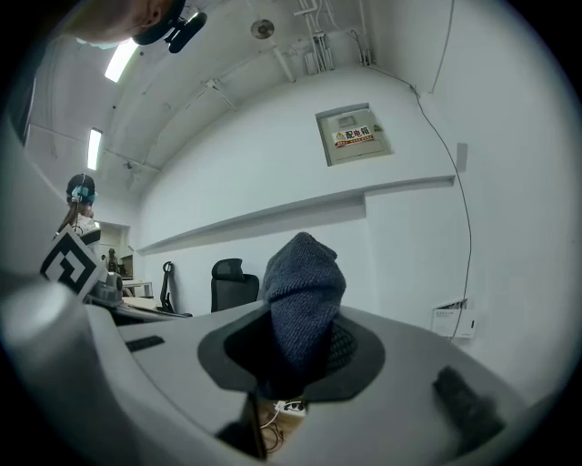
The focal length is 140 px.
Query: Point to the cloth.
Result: (306, 282)
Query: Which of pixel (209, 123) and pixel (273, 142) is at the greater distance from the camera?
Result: Pixel (209, 123)
